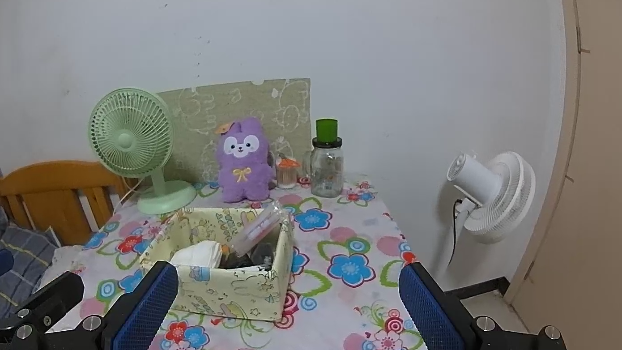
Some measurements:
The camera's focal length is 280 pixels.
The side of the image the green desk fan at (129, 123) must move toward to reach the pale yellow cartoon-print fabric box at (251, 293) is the right.
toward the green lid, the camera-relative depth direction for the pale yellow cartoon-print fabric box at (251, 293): farther
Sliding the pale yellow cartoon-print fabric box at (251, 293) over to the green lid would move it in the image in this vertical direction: up.
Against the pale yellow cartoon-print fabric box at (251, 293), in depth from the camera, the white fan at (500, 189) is farther.
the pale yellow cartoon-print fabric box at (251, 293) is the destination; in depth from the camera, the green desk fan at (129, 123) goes closer
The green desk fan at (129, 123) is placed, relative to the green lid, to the left in this shot.
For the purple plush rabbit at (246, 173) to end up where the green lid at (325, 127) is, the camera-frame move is 186 mm to the right, 104 mm up and 45 mm back.
